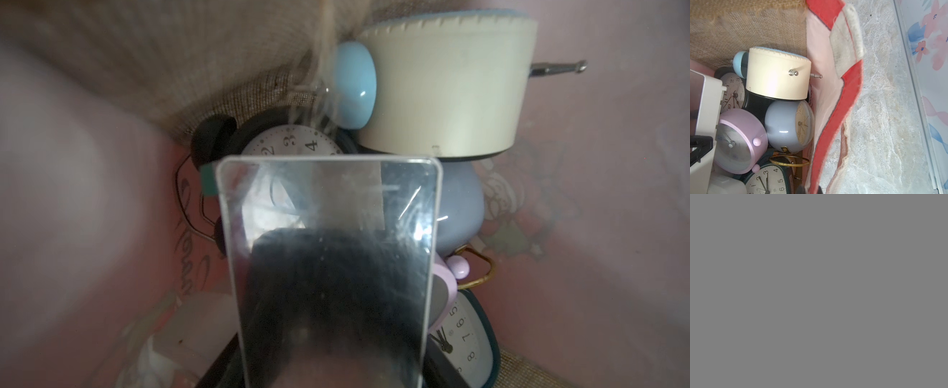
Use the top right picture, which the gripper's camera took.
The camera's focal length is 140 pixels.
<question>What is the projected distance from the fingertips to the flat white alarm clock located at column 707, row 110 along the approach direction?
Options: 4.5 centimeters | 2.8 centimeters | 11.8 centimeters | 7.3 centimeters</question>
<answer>7.3 centimeters</answer>
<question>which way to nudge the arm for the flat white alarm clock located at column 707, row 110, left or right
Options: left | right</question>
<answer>left</answer>
